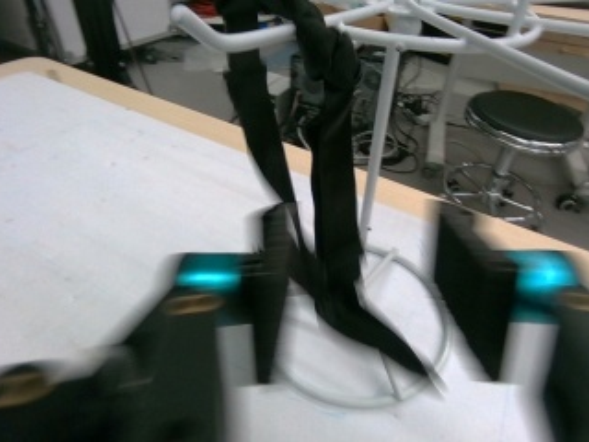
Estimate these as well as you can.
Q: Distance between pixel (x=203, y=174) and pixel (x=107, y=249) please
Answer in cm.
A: approximately 12.2 cm
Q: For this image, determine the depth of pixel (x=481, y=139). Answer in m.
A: approximately 1.839 m
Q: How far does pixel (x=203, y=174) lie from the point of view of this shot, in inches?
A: approximately 16.1 in
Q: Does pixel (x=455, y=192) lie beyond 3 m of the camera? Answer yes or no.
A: no
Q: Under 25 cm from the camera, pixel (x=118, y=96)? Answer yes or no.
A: no
